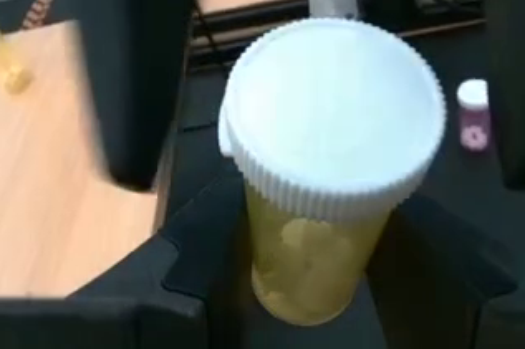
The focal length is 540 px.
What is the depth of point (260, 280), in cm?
9.3
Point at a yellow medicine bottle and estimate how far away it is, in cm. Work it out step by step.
Location: (332, 159)
Edges: (220, 110), (394, 211)
Size in the image = sqrt((394 - 220)^2 + (211 - 110)^2) = 201 px
Real size ≈ 2.3 cm
Distance from the camera = focal length * real size / size in the image = 540 * 2.3 / 201 = 6.2 cm
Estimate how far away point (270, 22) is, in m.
0.615
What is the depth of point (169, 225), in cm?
7.8
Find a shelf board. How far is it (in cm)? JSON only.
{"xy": [4, 191], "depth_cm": 34.1}
